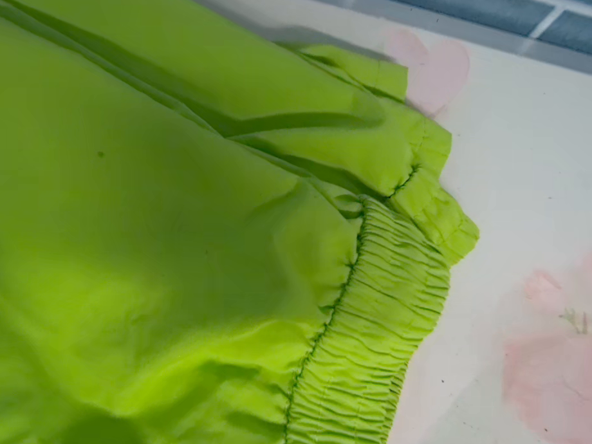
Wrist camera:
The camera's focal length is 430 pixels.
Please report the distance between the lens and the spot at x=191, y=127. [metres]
0.19 metres

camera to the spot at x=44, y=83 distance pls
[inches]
7 inches

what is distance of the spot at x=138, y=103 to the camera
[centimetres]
19 centimetres

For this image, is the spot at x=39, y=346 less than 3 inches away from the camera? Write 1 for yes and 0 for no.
0

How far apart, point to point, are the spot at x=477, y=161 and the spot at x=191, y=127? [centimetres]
17 centimetres

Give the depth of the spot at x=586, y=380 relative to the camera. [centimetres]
25 centimetres

